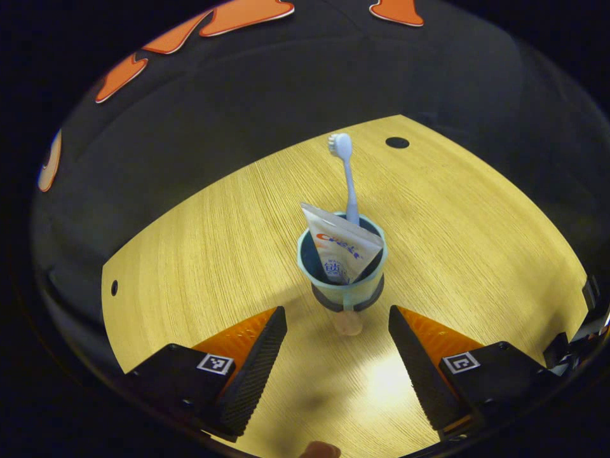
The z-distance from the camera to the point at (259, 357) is 0.08 meters.
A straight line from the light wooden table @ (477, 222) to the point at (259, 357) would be 0.34 meters long.
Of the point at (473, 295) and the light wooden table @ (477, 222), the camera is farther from the light wooden table @ (477, 222).
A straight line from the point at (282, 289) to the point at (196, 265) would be 0.18 meters long.
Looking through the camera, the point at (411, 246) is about 0.25 meters away.
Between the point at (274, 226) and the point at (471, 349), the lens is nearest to the point at (471, 349).
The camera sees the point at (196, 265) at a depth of 0.32 meters.
